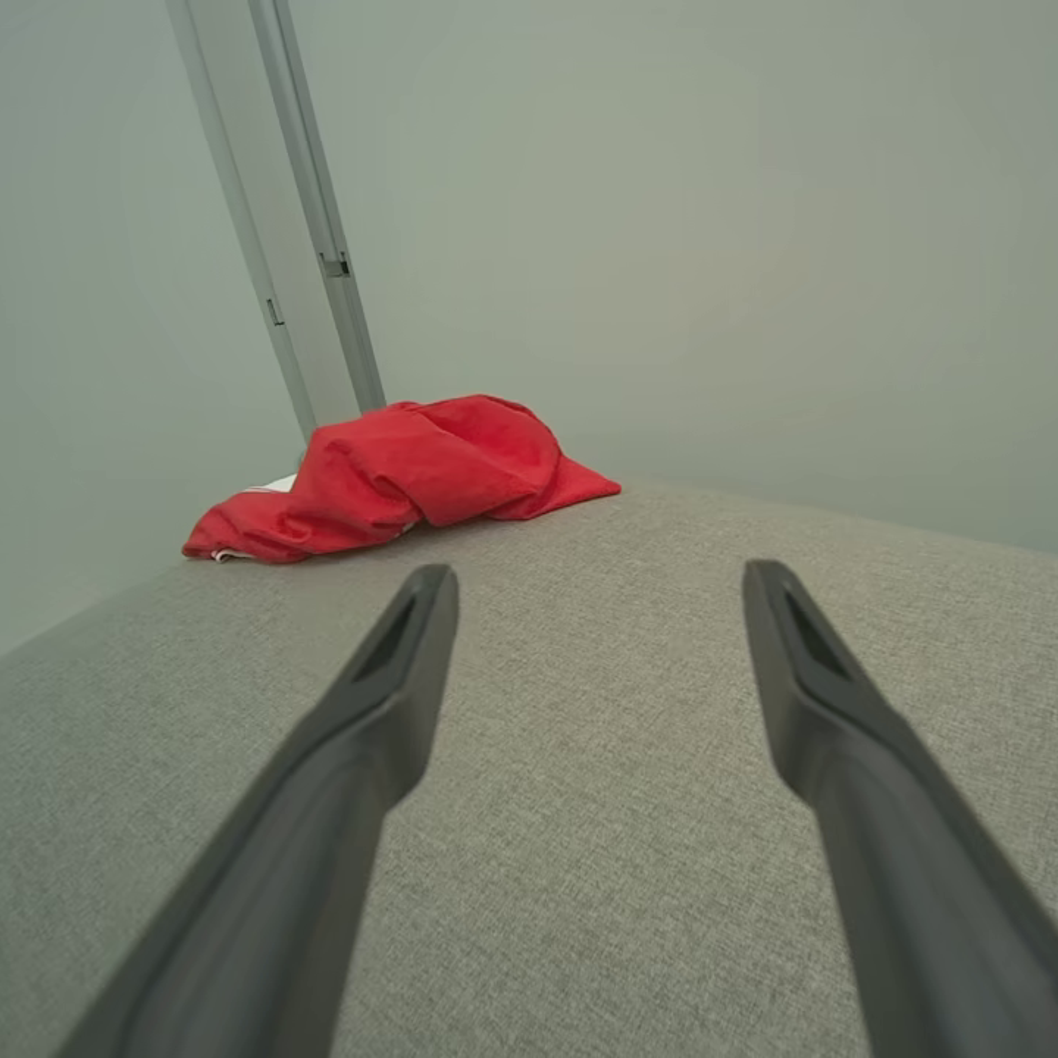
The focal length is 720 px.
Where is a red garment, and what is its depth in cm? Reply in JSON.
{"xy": [447, 460], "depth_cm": 44.7}
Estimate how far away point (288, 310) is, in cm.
92.0
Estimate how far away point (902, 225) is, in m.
0.580
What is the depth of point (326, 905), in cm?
6.5
